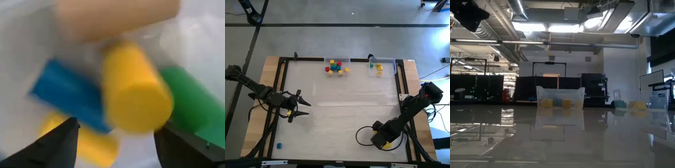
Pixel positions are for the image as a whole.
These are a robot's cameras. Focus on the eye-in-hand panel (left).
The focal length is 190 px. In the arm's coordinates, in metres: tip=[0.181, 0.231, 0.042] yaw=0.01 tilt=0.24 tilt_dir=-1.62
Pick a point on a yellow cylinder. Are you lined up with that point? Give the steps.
Yellow cylinder: pixel (138, 96)
Where the gripper would land: (114, 80)
Error right in the image ≈ 0.006 m
Error up in the image ≈ 0.028 m, after correcting for the viewing angle (in raw pixels, the point is below the landing spot)
Image right, in the arm's axes = (cos(yaw), sin(yaw)) = (cos(0.01), sin(0.01)) = (1.000, 0.010)
Image up, in the arm's axes = (-sin(yaw), cos(yaw)) = (-0.010, 1.000)
Move = error right × image right + error up × image up = 0.006 × (1.000, 0.010) + 0.028 × (-0.010, 1.000) = (0.006, 0.028) m
Goal = tip + move = (0.181, 0.231) + (0.006, 0.028) = (0.187, 0.259) m
Distance to move = √(0.006² + 0.028²) = 0.029 m
Lined up (within 0.02 m)? 0.029 ≥ 0.02, so no
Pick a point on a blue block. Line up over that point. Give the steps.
Blue block: pixel (69, 96)
Where the gripper would land: (114, 80)
Error right in the image ≈ -0.031 m
Error up in the image ≈ 0.003 m
Image right, in the arm's axes = (cos(yaw), sin(yaw)) = (cos(0.01), sin(0.01)) = (1.000, 0.010)
Image up, in the arm's axes = (-sin(yaw), cos(yaw)) = (-0.010, 1.000)
Move = error right × image right + error up × image up = -0.031 × (1.000, 0.010) + 0.003 × (-0.010, 1.000) = (-0.031, 0.003) m
Goal = tip + move = (0.181, 0.231) + (-0.031, 0.003) = (0.150, 0.234) m
Distance to move = √((-0.031)² + 0.003²) = 0.031 m
Already lined up (within 0.02 m)? 0.031 ≥ 0.02, so no
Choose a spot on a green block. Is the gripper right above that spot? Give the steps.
Green block: pixel (199, 107)
Where the gripper would land: (114, 80)
Error right in the image ≈ 0.045 m
Error up in the image ≈ 0.010 m, after correcting for the viewing angle (in raw pixels, the point is below the landing spot)
Image right, in the arm's axes = (cos(yaw), sin(yaw)) = (cos(0.01), sin(0.01)) = (1.000, 0.010)
Image up, in the arm's axes = (-sin(yaw), cos(yaw)) = (-0.010, 1.000)
Move = error right × image right + error up × image up = 0.045 × (1.000, 0.010) + 0.010 × (-0.010, 1.000) = (0.045, 0.010) m
Goal = tip + move = (0.181, 0.231) + (0.045, 0.010) = (0.226, 0.241) m
Distance to move = √(0.045² + 0.010²) = 0.046 m
Lined up (within 0.02 m)? 0.046 ≥ 0.02, so no
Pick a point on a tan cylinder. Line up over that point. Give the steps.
Tan cylinder: pixel (114, 9)
Where the gripper would land: (114, 80)
Error right in the image ≈ -0.003 m
Error up in the image ≈ 0.058 m
Image right, in the arm's axes = (cos(yaw), sin(yaw)) = (cos(0.01), sin(0.01)) = (1.000, 0.010)
Image up, in the arm's axes = (-sin(yaw), cos(yaw)) = (-0.010, 1.000)
Move = error right × image right + error up × image up = -0.003 × (1.000, 0.010) + 0.058 × (-0.010, 1.000) = (-0.004, 0.058) m
Goal = tip + move = (0.181, 0.231) + (-0.004, 0.058) = (0.177, 0.289) m
Distance to move = √((-0.004)² + 0.058²) = 0.058 m
Already lined up (within 0.02 m)? 0.058 ≥ 0.02, so no
